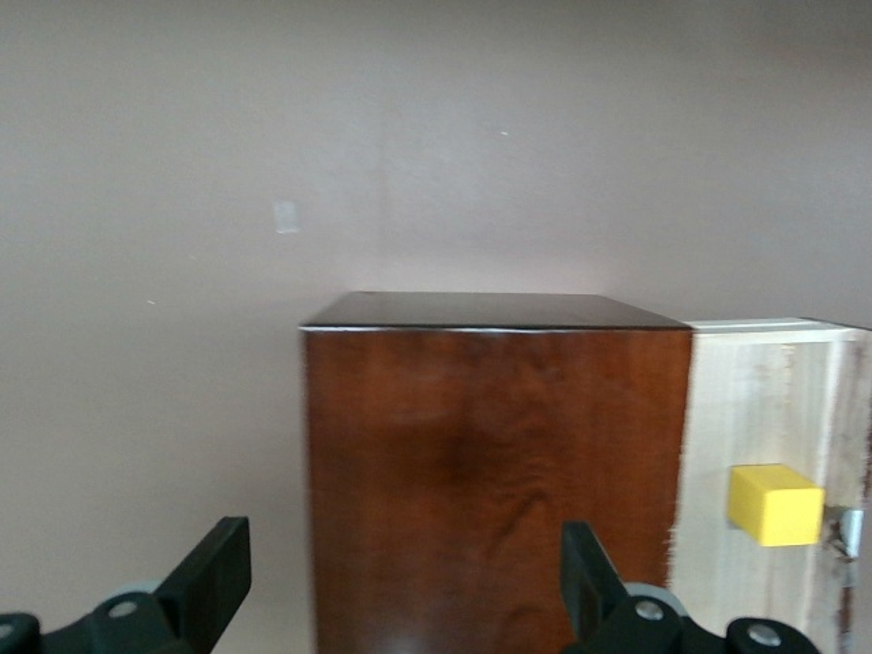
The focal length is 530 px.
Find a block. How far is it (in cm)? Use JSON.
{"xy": [774, 503], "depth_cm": 41.4}
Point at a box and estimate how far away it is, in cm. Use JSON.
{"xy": [491, 450], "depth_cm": 35.2}
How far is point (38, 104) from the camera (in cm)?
49.9
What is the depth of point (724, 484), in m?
0.465
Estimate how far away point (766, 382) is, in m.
0.450
